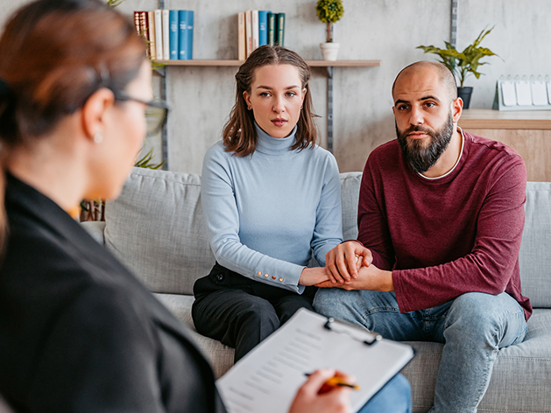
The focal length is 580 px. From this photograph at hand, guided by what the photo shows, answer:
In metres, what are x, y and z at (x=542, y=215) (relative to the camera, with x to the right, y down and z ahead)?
(0.93, 0.03, 1.98)

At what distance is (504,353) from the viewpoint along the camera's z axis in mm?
1572

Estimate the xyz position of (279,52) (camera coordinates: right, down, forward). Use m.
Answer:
(0.01, -0.49, 1.83)

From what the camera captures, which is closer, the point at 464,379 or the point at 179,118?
the point at 464,379

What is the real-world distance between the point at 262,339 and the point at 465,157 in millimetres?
828

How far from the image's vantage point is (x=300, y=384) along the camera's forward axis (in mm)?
876

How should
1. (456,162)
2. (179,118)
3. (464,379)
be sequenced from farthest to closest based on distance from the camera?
(179,118) → (456,162) → (464,379)

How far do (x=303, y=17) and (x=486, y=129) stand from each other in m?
1.52

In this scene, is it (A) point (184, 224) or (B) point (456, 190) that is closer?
(B) point (456, 190)

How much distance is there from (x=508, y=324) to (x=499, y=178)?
0.42m

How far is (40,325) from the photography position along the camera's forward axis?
57 centimetres

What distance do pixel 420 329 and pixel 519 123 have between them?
1.48 metres

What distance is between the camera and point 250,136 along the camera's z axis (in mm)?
1878

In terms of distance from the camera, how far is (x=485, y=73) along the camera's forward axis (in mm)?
3535

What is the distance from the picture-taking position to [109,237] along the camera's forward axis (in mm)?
2219

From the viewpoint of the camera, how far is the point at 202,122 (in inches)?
155

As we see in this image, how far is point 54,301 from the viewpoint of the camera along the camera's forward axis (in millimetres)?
568

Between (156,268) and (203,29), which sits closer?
(156,268)

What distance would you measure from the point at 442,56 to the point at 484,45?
1.27 feet

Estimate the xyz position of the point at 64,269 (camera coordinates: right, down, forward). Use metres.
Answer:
(-0.21, 0.06, 0.58)

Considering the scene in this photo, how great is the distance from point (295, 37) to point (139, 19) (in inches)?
38.4

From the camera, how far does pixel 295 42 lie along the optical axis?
12.2 ft

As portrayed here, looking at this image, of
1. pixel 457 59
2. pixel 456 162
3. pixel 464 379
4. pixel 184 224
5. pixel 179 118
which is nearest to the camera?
pixel 464 379
